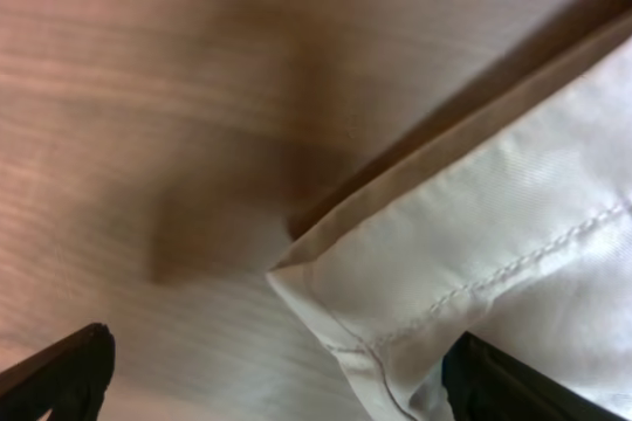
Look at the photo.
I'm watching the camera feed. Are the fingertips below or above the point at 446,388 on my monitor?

Above

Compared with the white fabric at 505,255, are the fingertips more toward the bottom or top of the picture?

Bottom

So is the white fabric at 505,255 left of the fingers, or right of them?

Right

